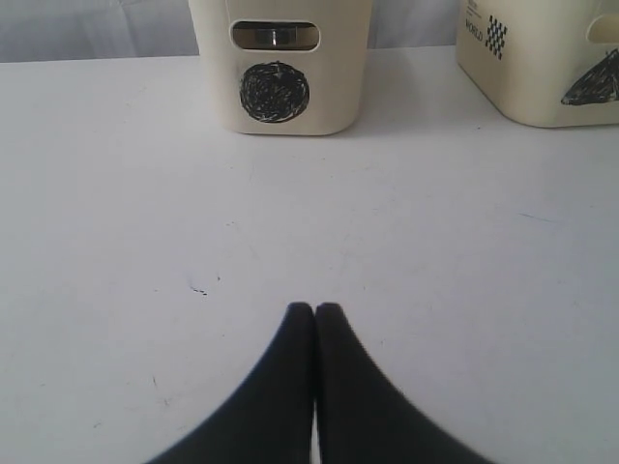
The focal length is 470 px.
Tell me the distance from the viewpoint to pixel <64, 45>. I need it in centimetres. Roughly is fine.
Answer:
approximately 72cm
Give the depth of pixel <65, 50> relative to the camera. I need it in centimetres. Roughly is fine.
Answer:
approximately 73cm
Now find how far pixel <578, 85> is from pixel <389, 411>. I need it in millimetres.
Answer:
approximately 490mm
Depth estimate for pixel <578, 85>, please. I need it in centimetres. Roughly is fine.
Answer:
approximately 47cm
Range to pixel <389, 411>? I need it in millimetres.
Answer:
approximately 72mm
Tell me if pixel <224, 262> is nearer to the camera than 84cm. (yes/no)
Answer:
yes
